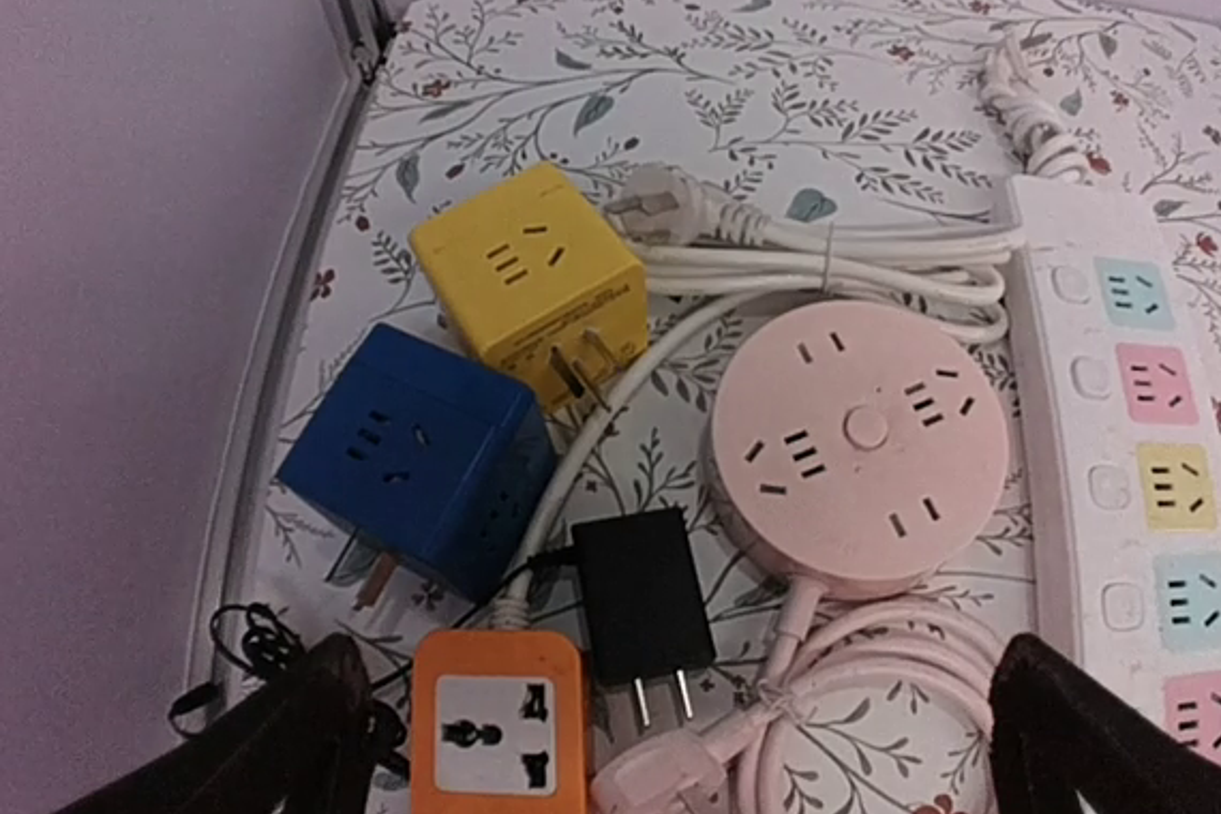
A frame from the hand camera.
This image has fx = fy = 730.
Operator: Where is the yellow cube socket @ (523,270) relative to the white power strip in the image, left or right?
a. left b. right
Robot: a
Operator: which direction does the yellow cube socket @ (523,270) need to be dragged to reach the round pink socket @ (862,440), right or left?
a. left b. right
Robot: b
Operator: Is the white plug @ (654,202) sitting left or right of the white power strip in the photo?
a. left b. right
Robot: a
Operator: Which direction on screen, down or up, brings the black charger to the yellow cube socket @ (523,270)?
a. up b. down
Robot: a
